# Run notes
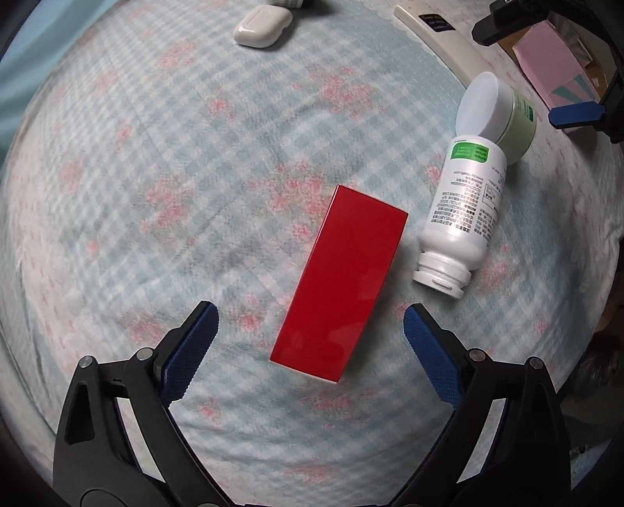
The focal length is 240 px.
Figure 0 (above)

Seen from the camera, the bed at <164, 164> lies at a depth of 155 mm.
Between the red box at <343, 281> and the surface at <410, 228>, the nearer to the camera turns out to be the red box at <343, 281>.
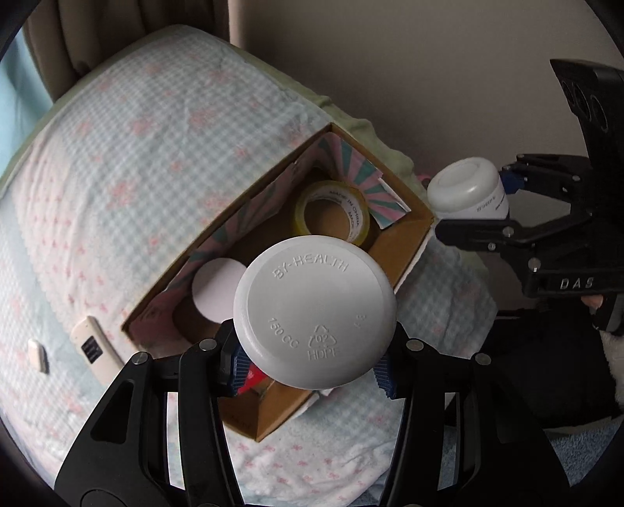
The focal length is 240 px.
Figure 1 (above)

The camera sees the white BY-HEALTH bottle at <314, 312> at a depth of 71 mm.
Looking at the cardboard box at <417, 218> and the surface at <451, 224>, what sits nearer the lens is the surface at <451, 224>.
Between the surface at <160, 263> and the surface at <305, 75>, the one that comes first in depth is the surface at <160, 263>.
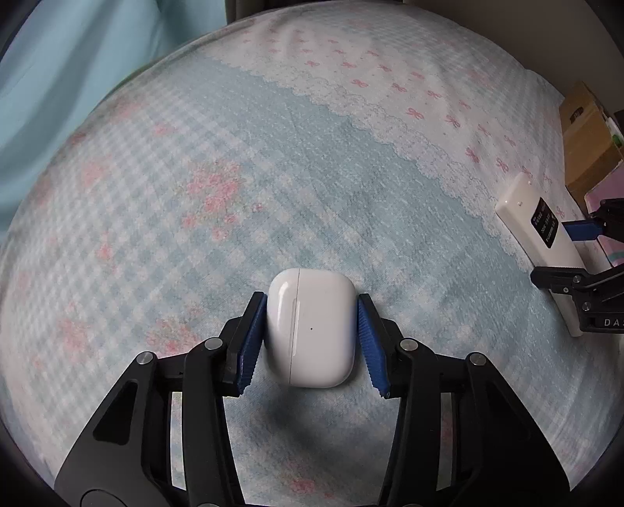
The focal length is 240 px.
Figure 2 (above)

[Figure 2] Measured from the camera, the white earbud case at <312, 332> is 101 mm away.
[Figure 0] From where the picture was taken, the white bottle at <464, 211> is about 120 mm away.
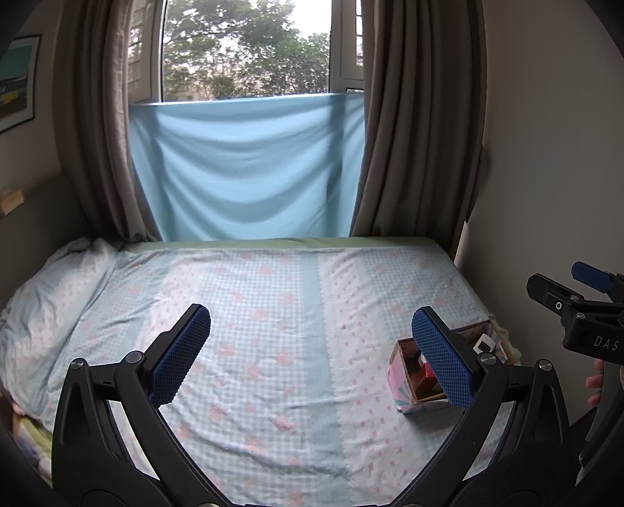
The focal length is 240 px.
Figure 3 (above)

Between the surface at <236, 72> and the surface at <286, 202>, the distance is 713 mm.
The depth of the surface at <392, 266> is 897 mm.
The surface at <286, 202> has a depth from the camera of 1213 mm.
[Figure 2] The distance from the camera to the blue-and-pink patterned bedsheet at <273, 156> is 156 mm.
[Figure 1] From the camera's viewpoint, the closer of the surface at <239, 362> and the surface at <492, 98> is the surface at <239, 362>.
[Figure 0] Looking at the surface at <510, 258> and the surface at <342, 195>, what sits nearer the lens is the surface at <342, 195>.
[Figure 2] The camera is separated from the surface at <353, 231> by 136 mm.
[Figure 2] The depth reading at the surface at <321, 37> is 239 mm.
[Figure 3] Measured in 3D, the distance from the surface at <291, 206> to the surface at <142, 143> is 888 mm.
